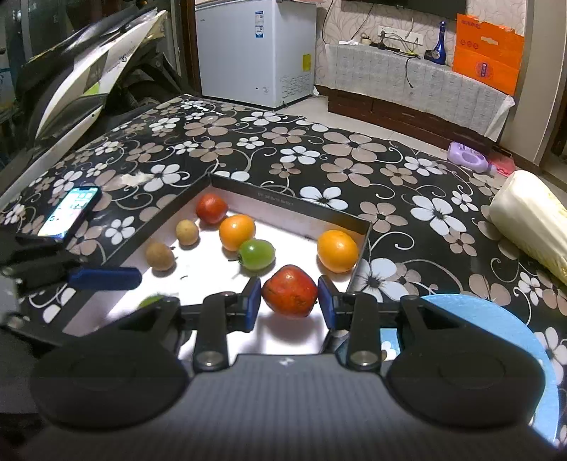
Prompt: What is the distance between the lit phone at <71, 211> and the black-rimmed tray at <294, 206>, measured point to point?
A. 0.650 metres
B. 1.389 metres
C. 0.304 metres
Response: C.

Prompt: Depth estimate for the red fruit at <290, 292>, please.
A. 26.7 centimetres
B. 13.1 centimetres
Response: B.

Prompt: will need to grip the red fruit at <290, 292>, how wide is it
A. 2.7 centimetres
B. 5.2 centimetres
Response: A.

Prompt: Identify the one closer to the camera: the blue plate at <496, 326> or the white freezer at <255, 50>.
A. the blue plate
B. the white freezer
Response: A.

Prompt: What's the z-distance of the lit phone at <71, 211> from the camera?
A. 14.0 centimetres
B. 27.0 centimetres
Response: B.

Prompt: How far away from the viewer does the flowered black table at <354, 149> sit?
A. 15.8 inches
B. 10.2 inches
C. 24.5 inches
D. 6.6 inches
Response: A.

